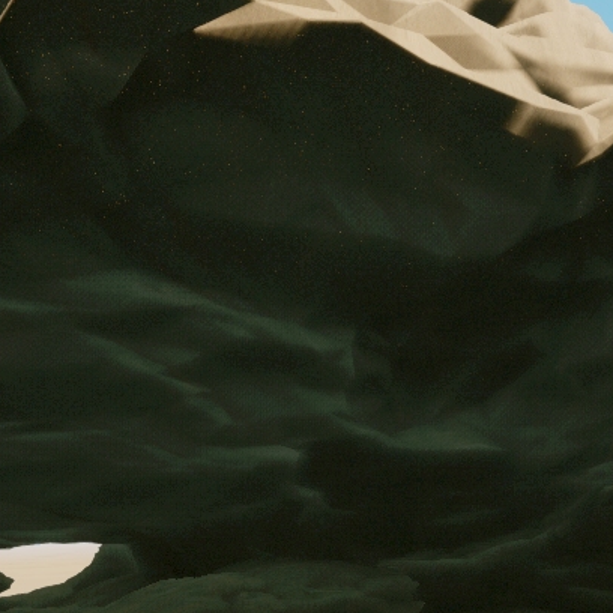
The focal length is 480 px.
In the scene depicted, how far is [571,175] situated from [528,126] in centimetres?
79

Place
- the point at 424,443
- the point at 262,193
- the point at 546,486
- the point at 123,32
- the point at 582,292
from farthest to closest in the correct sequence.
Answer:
the point at 546,486
the point at 424,443
the point at 582,292
the point at 262,193
the point at 123,32

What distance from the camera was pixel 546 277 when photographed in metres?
6.07

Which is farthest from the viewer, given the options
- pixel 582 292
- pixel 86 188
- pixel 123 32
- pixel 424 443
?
pixel 424 443

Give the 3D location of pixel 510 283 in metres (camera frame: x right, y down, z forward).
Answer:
(2.65, -0.30, 6.07)

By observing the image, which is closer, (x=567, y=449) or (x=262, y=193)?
(x=262, y=193)

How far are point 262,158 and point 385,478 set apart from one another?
22.6ft

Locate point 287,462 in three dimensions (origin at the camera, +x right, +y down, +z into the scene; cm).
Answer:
(-39, 344, 1068)

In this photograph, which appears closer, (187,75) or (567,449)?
(187,75)

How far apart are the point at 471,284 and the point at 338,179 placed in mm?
2331

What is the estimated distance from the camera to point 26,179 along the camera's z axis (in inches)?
175

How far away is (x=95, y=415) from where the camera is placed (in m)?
7.35

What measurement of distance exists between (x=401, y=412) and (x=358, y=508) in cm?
330

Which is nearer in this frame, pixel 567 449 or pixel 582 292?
pixel 582 292

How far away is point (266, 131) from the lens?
4545 mm

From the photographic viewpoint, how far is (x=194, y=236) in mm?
5135

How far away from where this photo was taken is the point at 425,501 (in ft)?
30.3

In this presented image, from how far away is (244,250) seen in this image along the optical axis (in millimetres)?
5434

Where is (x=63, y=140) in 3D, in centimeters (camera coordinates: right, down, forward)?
(-210, -145, 435)

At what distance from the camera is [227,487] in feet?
34.9

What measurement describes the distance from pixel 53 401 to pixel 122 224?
11.3 feet

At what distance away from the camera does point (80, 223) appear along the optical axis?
4.74 meters

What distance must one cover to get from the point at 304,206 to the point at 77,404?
4.44 metres
